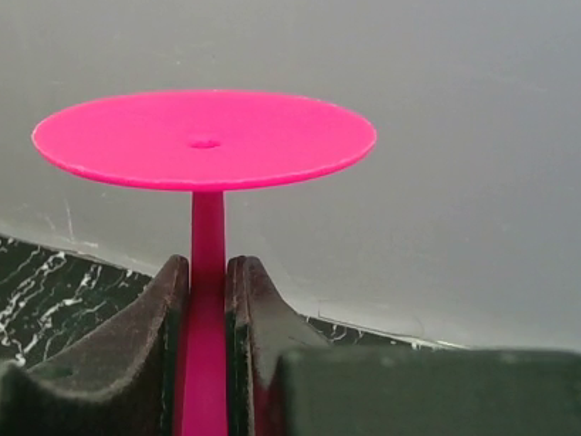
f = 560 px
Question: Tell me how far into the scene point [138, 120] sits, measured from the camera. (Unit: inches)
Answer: Depth: 5.2 inches.

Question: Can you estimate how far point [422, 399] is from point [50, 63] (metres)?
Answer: That's roughly 0.676 metres.

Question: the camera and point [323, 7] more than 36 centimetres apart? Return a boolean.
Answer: true

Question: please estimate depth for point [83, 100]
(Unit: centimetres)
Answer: Close to 63.1 centimetres.

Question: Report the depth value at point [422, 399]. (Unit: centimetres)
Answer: Looks like 3.3 centimetres.

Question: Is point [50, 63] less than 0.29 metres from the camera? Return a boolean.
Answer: false

